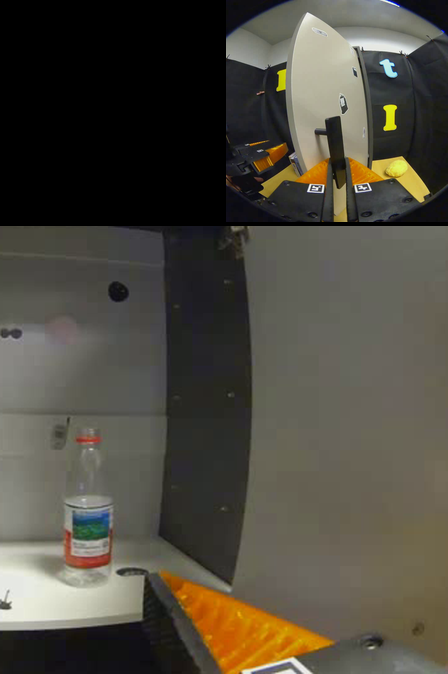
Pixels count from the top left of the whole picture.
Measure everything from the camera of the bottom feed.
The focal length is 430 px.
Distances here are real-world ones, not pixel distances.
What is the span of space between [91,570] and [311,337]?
39.9 centimetres

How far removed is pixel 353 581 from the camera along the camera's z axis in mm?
352

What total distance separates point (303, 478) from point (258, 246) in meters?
0.29

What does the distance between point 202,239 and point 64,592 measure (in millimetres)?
589

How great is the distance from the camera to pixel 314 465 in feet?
1.32

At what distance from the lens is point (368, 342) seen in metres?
0.34

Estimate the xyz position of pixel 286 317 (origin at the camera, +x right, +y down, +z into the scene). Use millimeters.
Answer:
(73, -149, 424)

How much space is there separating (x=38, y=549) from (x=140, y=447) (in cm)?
25.6

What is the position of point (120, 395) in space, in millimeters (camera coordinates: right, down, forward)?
(-172, -103, 681)

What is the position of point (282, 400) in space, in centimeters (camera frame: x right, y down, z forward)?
(6.3, -5.5, 44.3)

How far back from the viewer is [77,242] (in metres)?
0.60

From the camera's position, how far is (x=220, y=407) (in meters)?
0.56

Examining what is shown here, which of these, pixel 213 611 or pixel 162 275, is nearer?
pixel 213 611

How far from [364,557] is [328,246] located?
12.16 inches

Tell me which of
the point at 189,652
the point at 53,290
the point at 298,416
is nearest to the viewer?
the point at 189,652

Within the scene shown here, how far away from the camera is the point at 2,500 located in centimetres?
59.4

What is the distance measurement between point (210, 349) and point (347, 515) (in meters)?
0.33

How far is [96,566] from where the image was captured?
19.98 inches

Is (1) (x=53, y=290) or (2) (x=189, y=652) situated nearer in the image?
(2) (x=189, y=652)

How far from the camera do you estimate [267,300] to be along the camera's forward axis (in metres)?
0.45

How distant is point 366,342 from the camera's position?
1.123ft

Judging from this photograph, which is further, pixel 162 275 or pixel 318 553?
pixel 162 275

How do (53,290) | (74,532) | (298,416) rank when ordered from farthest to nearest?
(53,290) → (74,532) → (298,416)
